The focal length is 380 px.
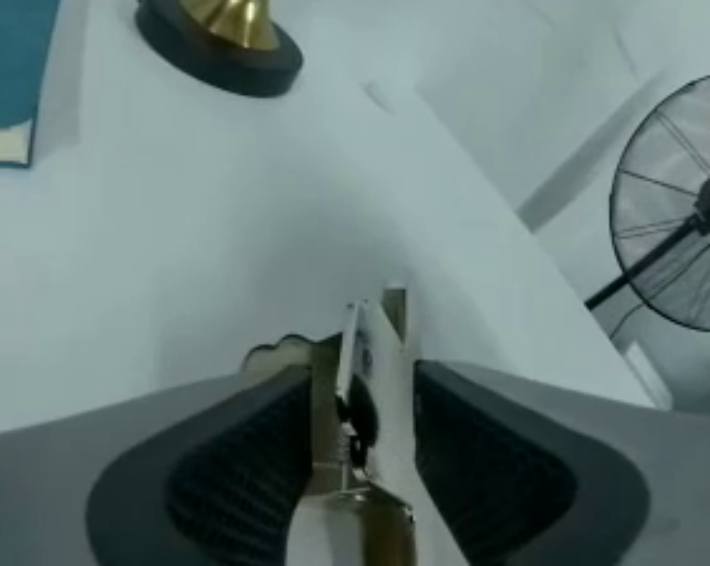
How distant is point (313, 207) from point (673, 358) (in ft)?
8.273

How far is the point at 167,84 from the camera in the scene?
20.5 centimetres

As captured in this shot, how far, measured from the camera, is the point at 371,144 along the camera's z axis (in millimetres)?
318

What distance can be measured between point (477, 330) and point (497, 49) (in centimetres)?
47.2

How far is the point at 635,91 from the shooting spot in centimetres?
80.8

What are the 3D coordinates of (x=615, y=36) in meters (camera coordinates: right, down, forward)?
(0.549, -0.477, 0.570)

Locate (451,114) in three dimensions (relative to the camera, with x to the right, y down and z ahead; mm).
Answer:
(167, -282, 588)

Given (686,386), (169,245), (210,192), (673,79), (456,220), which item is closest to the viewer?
(169,245)

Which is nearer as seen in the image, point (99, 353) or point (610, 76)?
point (99, 353)

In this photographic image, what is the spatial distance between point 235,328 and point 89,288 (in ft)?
0.202

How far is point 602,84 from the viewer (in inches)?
27.93

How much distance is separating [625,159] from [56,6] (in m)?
1.247

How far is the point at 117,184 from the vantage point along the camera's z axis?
0.522 ft

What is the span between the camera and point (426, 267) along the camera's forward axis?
10.70 inches

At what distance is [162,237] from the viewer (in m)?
0.164

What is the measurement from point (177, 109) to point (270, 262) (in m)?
0.112

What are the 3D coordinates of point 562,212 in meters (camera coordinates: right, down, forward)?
(0.837, -0.249, 1.396)

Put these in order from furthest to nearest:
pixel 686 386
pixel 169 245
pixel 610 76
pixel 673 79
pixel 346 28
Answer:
pixel 686 386, pixel 673 79, pixel 610 76, pixel 346 28, pixel 169 245

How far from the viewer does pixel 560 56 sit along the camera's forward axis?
1.843 ft

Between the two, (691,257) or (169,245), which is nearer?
(169,245)

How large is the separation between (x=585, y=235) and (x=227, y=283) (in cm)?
176.5

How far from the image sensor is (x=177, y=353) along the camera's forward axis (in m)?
0.148

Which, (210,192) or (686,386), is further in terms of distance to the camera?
(686,386)
